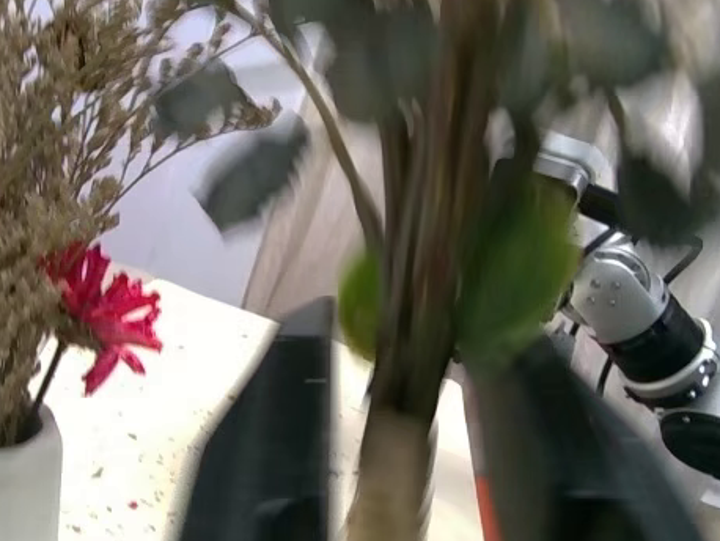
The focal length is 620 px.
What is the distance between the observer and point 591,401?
0.250 feet

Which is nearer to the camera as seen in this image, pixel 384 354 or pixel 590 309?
pixel 384 354

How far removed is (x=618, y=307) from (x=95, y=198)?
33.6 centimetres

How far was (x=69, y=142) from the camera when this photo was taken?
15.7 cm

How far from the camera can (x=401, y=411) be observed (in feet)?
0.303

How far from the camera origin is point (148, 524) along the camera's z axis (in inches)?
13.95

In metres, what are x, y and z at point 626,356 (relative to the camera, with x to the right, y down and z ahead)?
(0.176, 0.057, 0.414)

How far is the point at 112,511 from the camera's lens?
0.354 meters

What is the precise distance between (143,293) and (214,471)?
0.435 ft

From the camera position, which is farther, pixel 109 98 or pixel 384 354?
pixel 109 98

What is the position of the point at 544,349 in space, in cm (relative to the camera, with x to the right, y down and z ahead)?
(2.5, 1.1, 8.4)

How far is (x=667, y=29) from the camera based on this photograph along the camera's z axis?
0.082m

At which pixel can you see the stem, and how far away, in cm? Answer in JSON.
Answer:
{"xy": [407, 351], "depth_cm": 9.1}

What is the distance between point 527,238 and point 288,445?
4.2cm

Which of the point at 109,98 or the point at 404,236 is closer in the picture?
the point at 404,236

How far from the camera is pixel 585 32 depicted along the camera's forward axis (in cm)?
8.0

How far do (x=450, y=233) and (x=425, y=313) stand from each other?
0.013 meters

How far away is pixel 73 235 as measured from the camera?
0.163 metres
